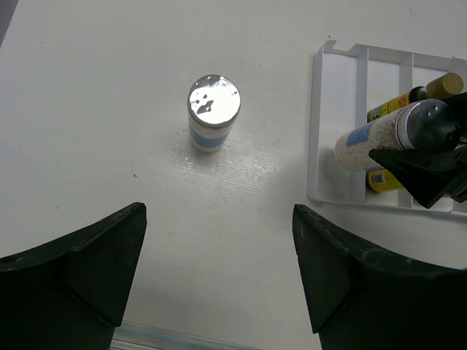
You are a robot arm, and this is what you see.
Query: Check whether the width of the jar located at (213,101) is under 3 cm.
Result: No.
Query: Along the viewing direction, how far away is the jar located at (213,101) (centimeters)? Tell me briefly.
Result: 31.0 cm from the camera.
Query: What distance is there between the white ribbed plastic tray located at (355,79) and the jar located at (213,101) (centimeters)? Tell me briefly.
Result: I get 31.4 cm.
